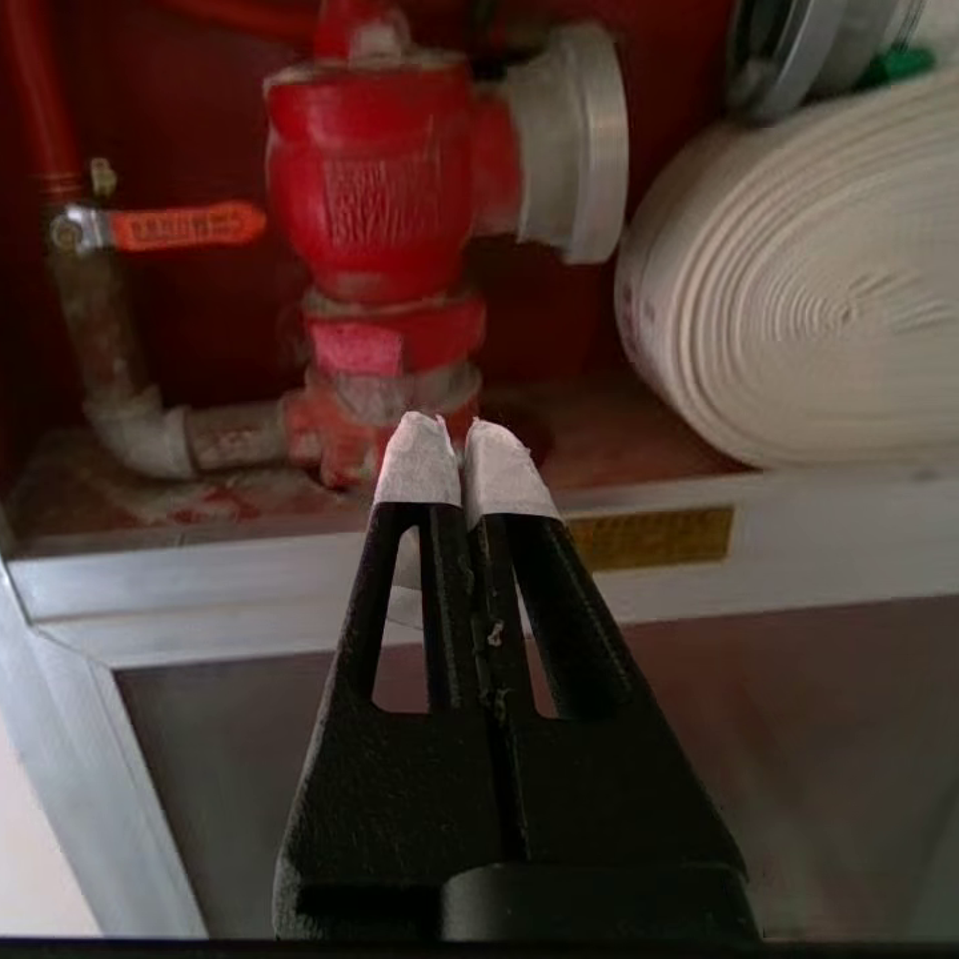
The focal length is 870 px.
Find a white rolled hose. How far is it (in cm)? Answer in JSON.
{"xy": [913, 268], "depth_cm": 39.8}
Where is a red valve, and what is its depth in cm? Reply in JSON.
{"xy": [380, 175], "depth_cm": 37.0}
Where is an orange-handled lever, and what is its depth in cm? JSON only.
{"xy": [180, 227], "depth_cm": 39.1}
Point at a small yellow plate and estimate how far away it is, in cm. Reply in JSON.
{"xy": [653, 537], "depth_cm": 42.2}
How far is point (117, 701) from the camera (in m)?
0.48
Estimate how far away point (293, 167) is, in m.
0.39
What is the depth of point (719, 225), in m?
0.39
